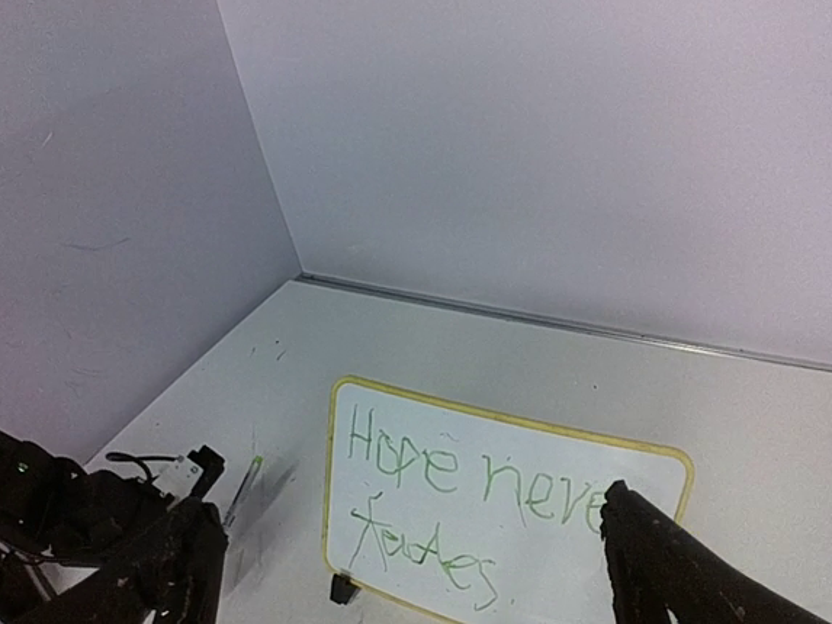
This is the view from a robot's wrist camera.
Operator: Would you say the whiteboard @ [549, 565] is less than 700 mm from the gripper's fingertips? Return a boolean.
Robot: True
